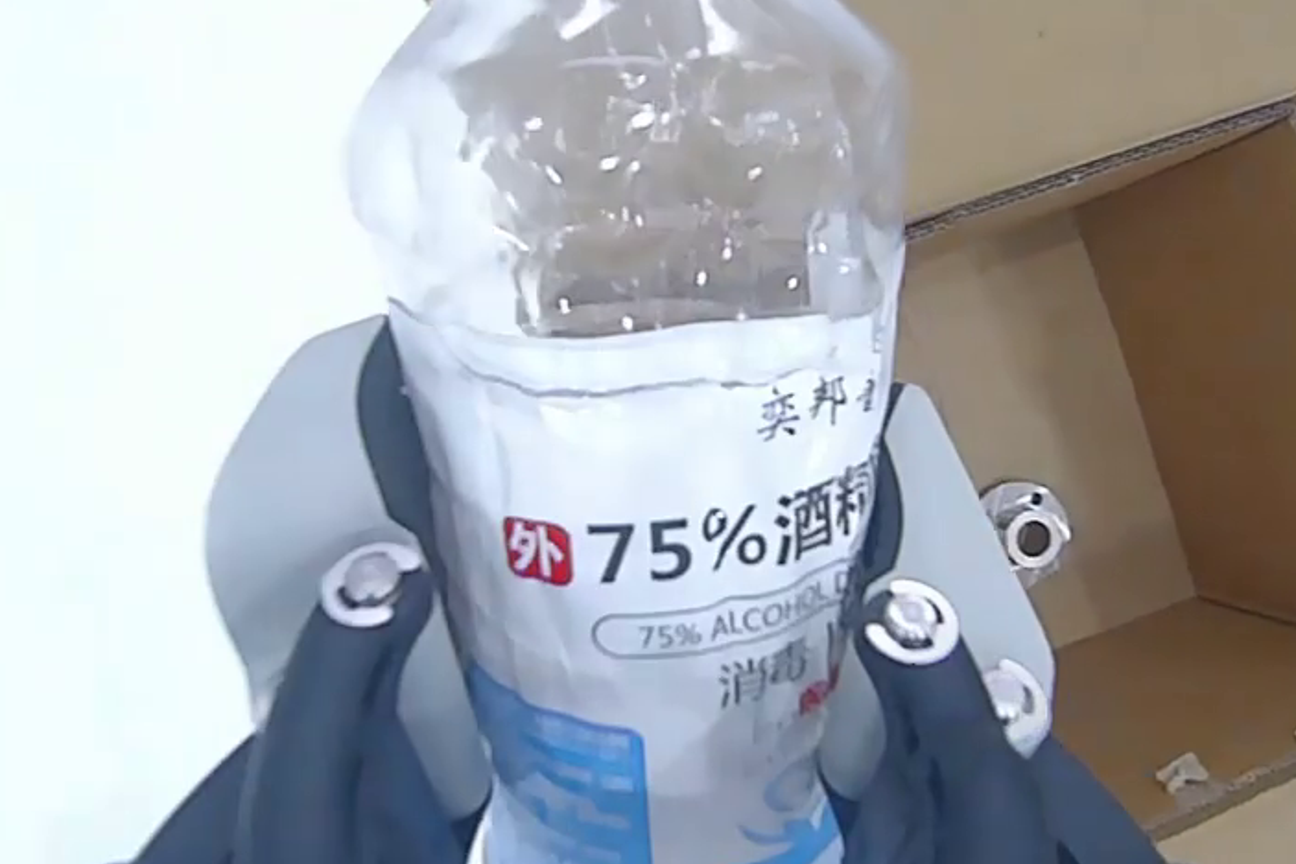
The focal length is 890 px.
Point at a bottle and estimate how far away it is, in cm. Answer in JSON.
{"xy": [631, 157], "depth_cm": 8.1}
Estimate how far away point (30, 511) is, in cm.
35.5
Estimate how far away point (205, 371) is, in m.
0.370
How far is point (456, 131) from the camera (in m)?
0.083
